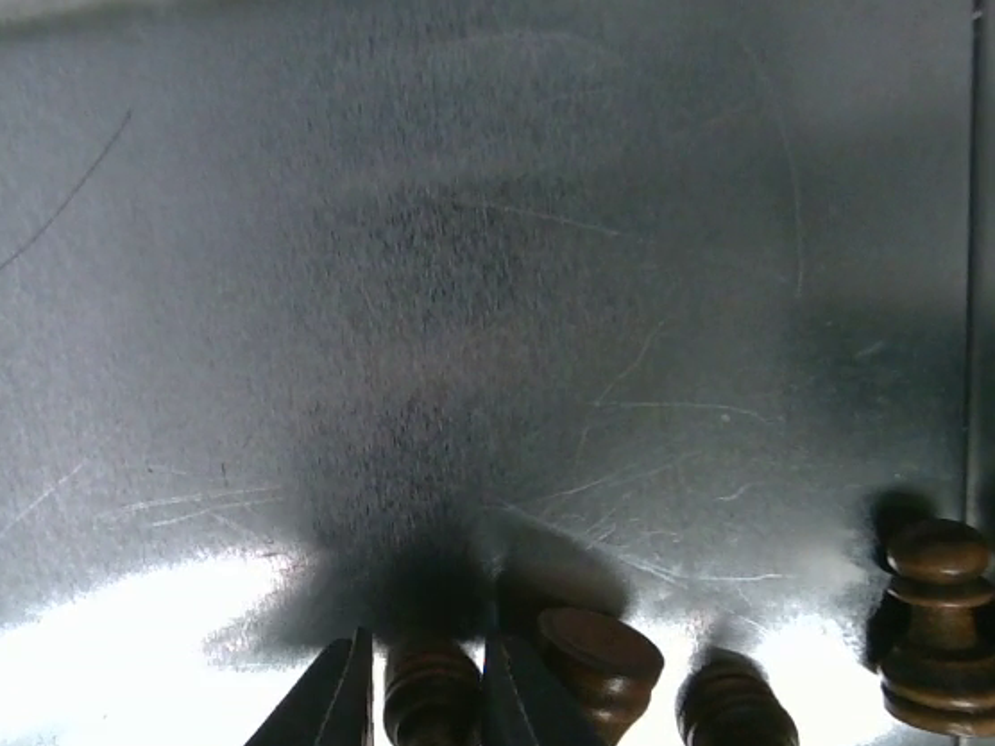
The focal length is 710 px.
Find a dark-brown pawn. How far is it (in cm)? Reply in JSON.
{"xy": [603, 661], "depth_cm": 9.1}
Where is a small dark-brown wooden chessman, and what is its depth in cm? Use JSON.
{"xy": [936, 671], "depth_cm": 9.5}
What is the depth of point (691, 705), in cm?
10.5
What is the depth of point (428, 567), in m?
0.10
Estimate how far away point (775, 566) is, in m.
0.10
